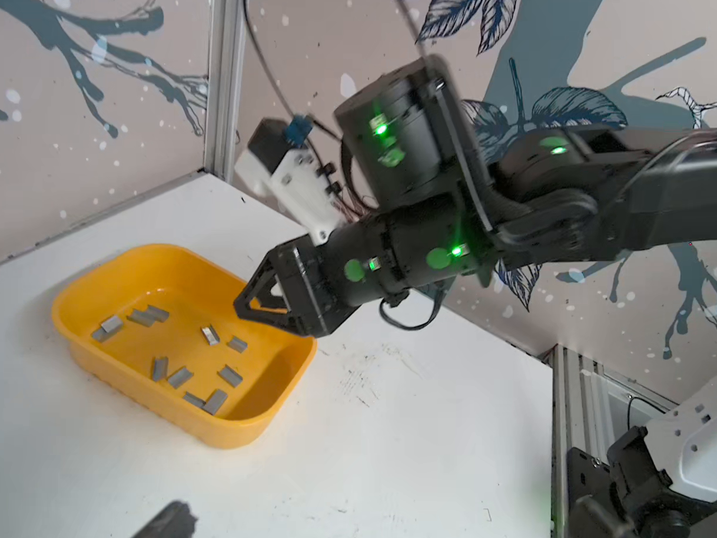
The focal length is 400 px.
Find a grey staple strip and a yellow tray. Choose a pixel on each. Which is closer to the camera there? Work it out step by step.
Grey staple strip: pixel (218, 398), depth ≈ 43.2 cm
Yellow tray: pixel (159, 276), depth ≈ 49.8 cm
Depths: 43.2 < 49.8
Closer: grey staple strip
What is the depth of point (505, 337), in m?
0.762
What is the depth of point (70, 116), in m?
0.506
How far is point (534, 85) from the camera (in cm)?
52.7
